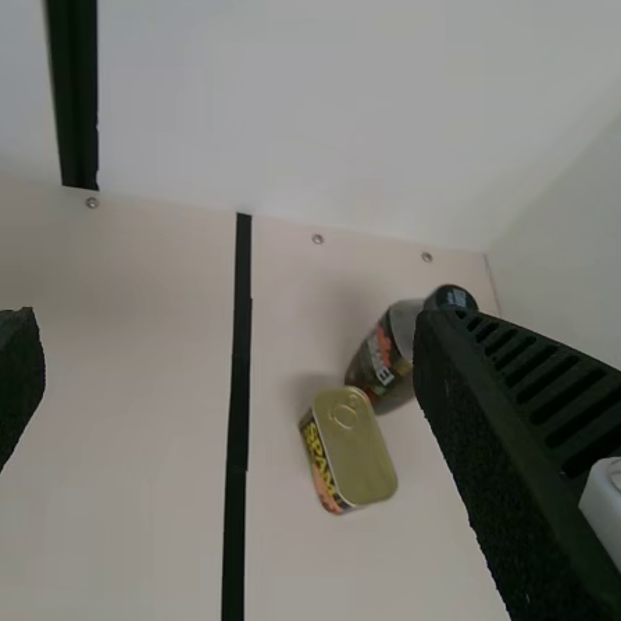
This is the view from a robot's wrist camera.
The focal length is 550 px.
For a 32 mm opening, is the tin narrow enough? Yes or no?

No.

Longest visible extent of the tin in mm? A rough figure will do. Reply in plain English.

Roughly 100 mm at its longest.

Estimate the true distance between the bottle located at [381, 357] and the tin located at [350, 450]. Use mm. A rough figure will do. Reply in plain English.

I'd say 82 mm.

